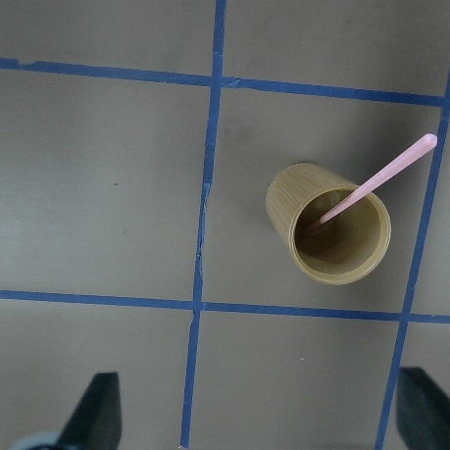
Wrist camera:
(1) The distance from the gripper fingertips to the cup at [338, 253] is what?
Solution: 0.270 metres
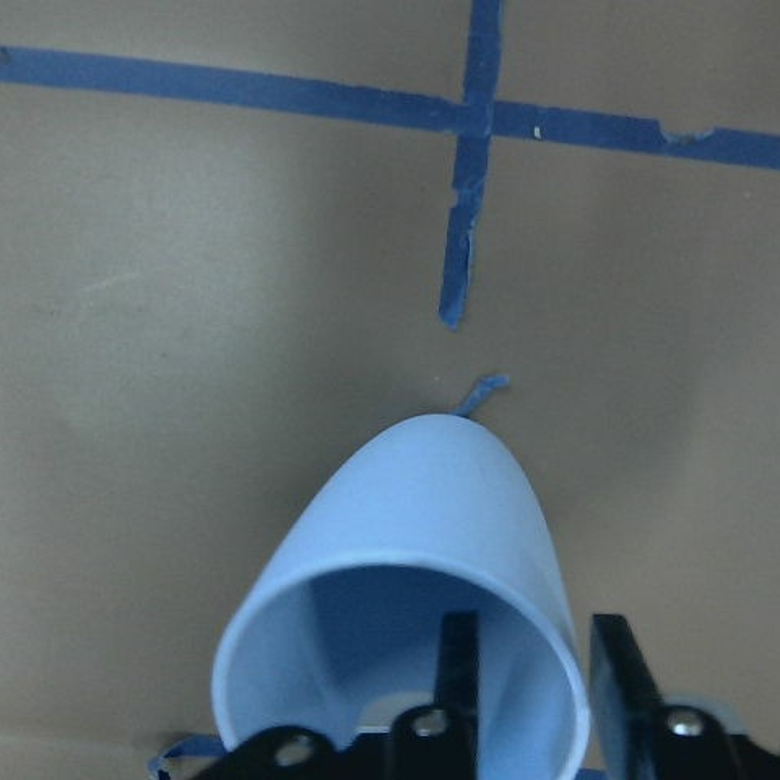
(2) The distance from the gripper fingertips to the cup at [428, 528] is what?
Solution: 0.037 metres
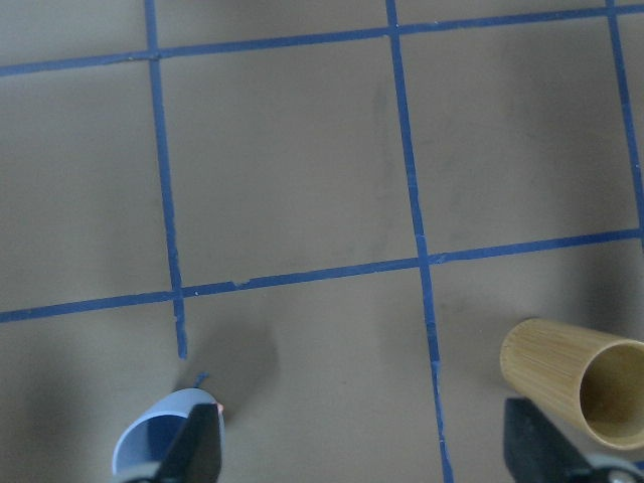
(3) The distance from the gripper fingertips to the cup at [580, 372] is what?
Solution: 0.259 metres
